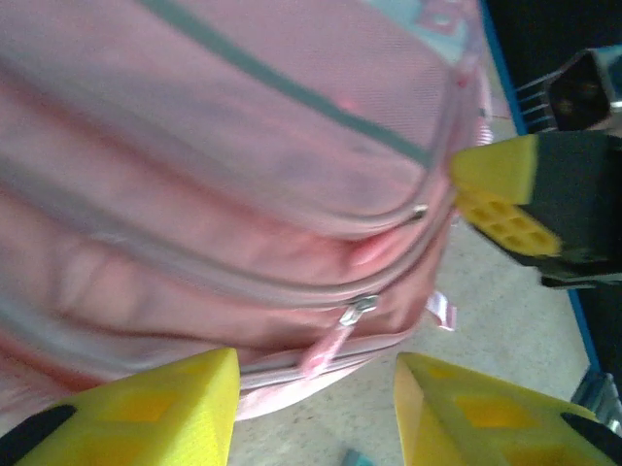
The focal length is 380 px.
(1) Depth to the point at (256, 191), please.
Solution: Around 149 millimetres.
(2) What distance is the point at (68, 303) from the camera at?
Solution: Around 133 millimetres.
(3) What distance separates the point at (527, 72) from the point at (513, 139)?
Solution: Around 507 millimetres.
